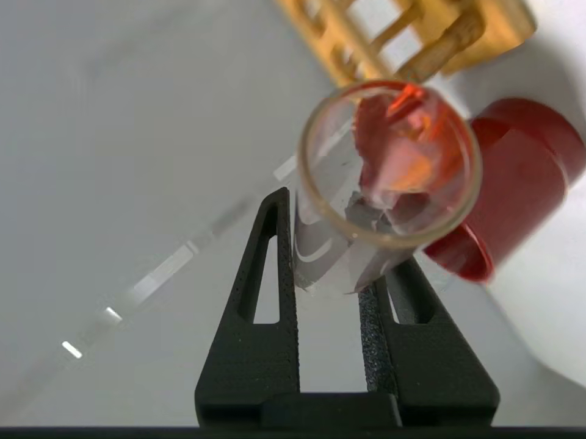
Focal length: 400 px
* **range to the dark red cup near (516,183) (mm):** 210
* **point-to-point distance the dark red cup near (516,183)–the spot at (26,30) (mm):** 397
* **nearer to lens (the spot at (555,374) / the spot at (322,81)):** spot at (322,81)
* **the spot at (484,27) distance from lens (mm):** 203
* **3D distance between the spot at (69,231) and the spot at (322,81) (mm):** 285
